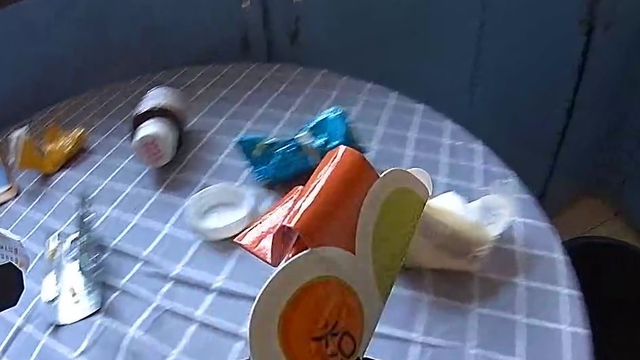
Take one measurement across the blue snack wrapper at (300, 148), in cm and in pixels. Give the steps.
Actual span ≈ 7.3 cm
Edge pixels: (250, 164), (352, 132)
Apparent span = √((352 − 250)² + (164 − 132)²) = 107 px
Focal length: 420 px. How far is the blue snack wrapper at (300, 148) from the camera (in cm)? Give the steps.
Distance = focal length × actual span ÷ apparent span = 420 × 7.3 ÷ 107 = 28.7 cm
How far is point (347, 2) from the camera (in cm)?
49.8
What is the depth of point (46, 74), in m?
0.408
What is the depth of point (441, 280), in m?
0.215
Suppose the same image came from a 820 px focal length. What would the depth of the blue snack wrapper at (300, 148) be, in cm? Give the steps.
Distance = focal length × actual span ÷ apparent span = 820 × 7.3 ÷ 107 = 55.9 cm
